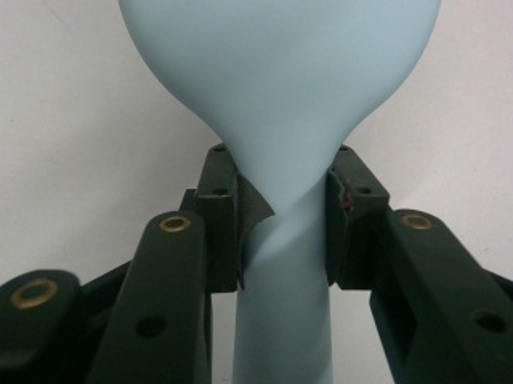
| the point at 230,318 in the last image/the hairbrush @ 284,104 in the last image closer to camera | The hairbrush @ 284,104 in the last image |
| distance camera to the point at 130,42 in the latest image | 16 cm |
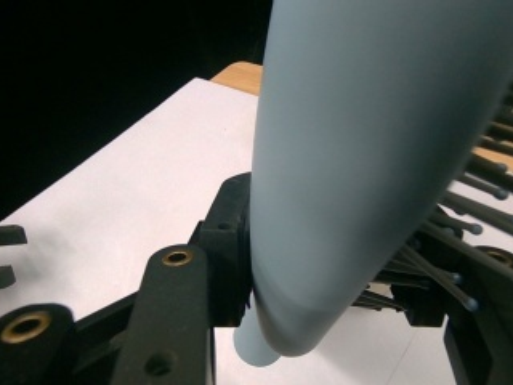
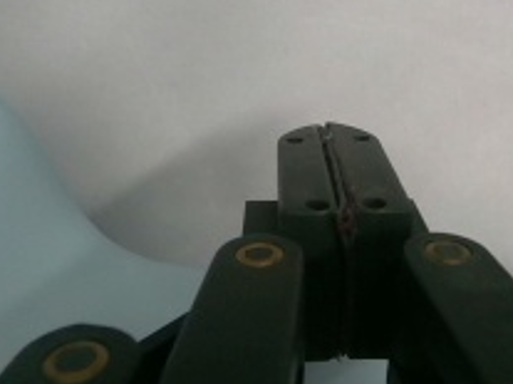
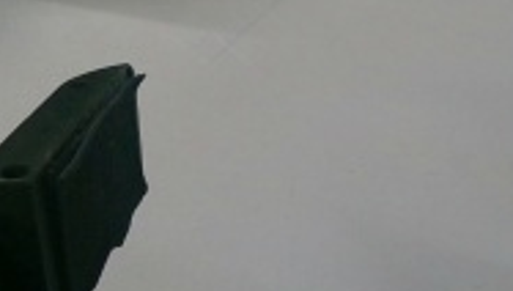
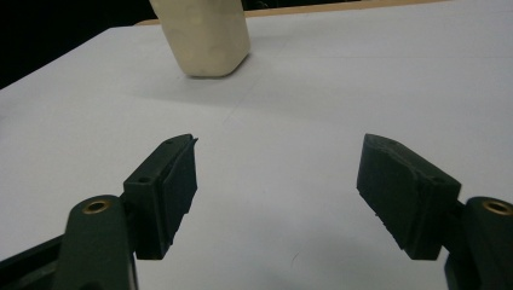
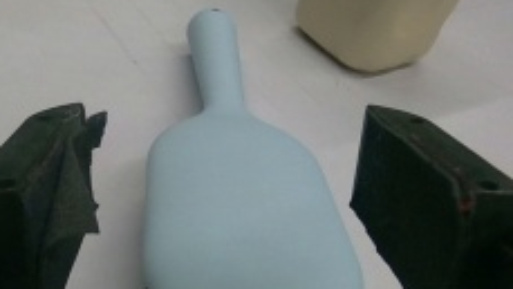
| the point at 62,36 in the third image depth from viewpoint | 12 cm |
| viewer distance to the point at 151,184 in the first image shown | 15 cm |
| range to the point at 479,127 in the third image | 13 cm |
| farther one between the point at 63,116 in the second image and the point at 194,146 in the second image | The point at 63,116 in the second image |
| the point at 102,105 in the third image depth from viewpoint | 12 cm |
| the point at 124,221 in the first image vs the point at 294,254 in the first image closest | The point at 294,254 in the first image |
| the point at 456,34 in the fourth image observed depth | 27 cm |
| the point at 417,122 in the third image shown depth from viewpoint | 12 cm |
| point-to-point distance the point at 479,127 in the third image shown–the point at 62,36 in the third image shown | 10 cm |
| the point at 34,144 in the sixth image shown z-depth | 9 cm |
